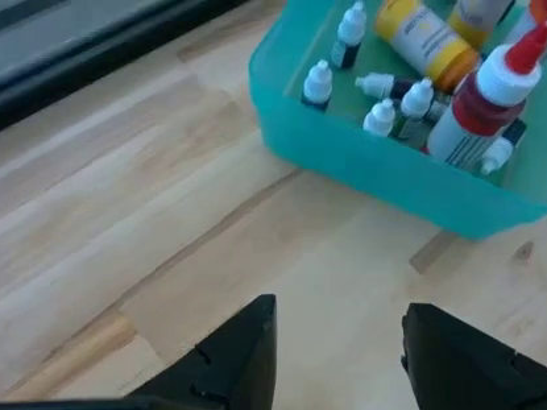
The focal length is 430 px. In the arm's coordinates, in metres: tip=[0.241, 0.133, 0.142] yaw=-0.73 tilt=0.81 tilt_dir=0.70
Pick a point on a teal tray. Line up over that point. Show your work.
Teal tray: at (475, 205)
Where the gripper would land: (288, 385)
Offset right in the picture: about 0.097 m
Offset up in the picture: about 0.091 m
Picture right, in the arm's axes = (cos(yaw), sin(yaw)) = (cos(-0.73), sin(-0.73)) = (0.745, -0.667)
Picture up, in the arm's axes = (-sin(yaw), cos(yaw)) = (0.667, 0.745)
Move = offset right * picture right + offset up * picture up = 0.097 * (0.745, -0.667) + 0.091 * (0.667, 0.745) = (0.133, 0.003) m
Target = tip + move = (0.241, 0.133) + (0.133, 0.003) = (0.374, 0.136) m
Length of the move = sqrt(0.133^2 + 0.003^2) = 0.133 m
Lined up before the move (within 0.02 m)? 0.133 >= 0.02, so no
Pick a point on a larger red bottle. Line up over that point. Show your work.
Larger red bottle: at (489, 100)
Where the gripper would land: (288, 385)
Offset right in the picture: about 0.091 m
Offset up in the picture: about 0.129 m
Picture right, in the arm's axes = (cos(yaw), sin(yaw)) = (cos(-0.73), sin(-0.73)) = (0.745, -0.667)
Picture up, in the arm's axes = (-sin(yaw), cos(yaw)) = (0.667, 0.745)
Move = offset right * picture right + offset up * picture up = 0.091 * (0.745, -0.667) + 0.129 * (0.667, 0.745) = (0.154, 0.035) m
Target = tip + move = (0.241, 0.133) + (0.154, 0.035) = (0.395, 0.168) m
Length of the move = sqrt(0.154^2 + 0.035^2) = 0.158 m
Lined up before the move (within 0.02 m)? 0.158 >= 0.02, so no
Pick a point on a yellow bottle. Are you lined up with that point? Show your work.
Yellow bottle: at (410, 27)
Where the gripper would land: (288, 385)
Offset right in the picture: about 0.077 m
Offset up in the picture: about 0.238 m
Picture right, in the arm's axes = (cos(yaw), sin(yaw)) = (cos(-0.73), sin(-0.73)) = (0.745, -0.667)
Picture up, in the arm's axes = (-sin(yaw), cos(yaw)) = (0.667, 0.745)
Move = offset right * picture right + offset up * picture up = 0.077 * (0.745, -0.667) + 0.238 * (0.667, 0.745) = (0.216, 0.126) m
Target = tip + move = (0.241, 0.133) + (0.216, 0.126) = (0.457, 0.259) m
Length of the move = sqrt(0.216^2 + 0.126^2) = 0.250 m
Lined up (within 0.02 m)? 0.250 >= 0.02, so no
